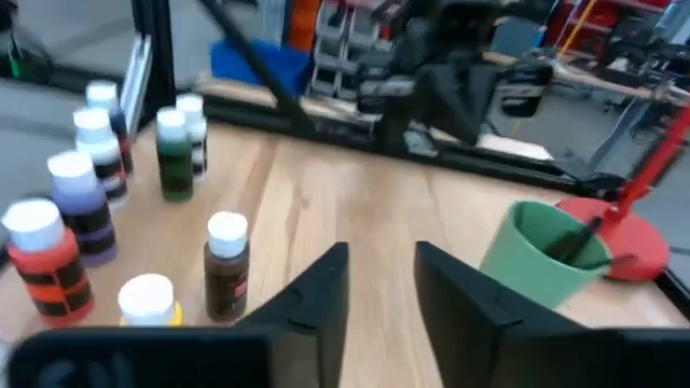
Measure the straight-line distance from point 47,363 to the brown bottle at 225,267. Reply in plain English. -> approx 0.225 m
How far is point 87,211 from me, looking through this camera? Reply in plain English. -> It's 0.271 m away.
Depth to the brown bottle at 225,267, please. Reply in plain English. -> That's 0.251 m.
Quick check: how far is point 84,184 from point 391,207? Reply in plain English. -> It's about 0.333 m.
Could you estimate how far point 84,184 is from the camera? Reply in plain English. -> The depth is 0.262 m.
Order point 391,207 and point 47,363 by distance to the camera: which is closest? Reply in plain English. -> Point 47,363 sits closer.
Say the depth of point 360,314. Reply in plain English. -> Roughly 0.327 m.
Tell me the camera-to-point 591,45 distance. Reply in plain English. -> About 2.358 m.
